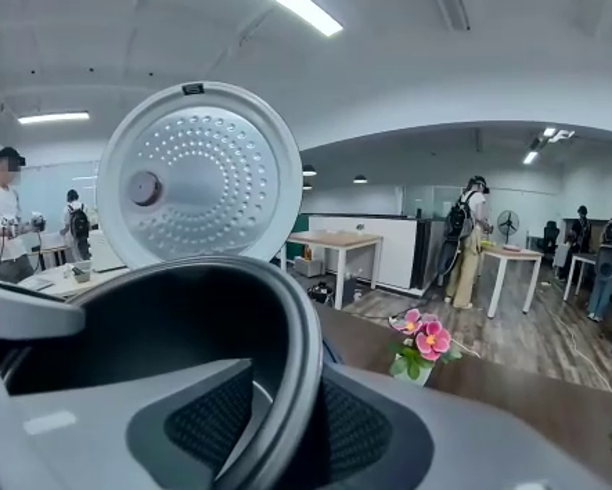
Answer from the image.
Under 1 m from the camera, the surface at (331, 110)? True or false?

false

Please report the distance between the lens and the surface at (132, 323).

135 mm

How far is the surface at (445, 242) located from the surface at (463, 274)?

439 mm

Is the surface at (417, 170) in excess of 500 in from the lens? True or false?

false

